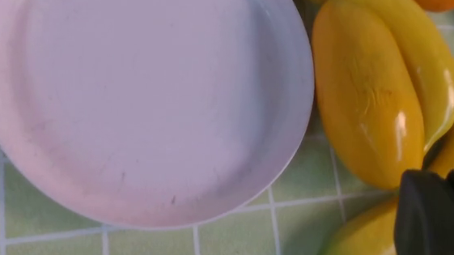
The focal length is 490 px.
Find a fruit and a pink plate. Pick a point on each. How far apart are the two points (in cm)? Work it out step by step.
Fruit: pixel (371, 114), depth: about 27.1 cm
Pink plate: pixel (156, 79), depth: about 28.7 cm
Gap across the image: about 12.3 cm
Depth gap = 28.7 - 27.1 = 1.6 cm
Straight-line distance = sqrt(gap across the image^2 + depth gap^2) = sqrt(12.3^2 + 1.6^2) = 12.4 cm
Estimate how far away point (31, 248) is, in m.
0.24
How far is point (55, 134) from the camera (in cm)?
25.9
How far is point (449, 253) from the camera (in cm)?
7.5
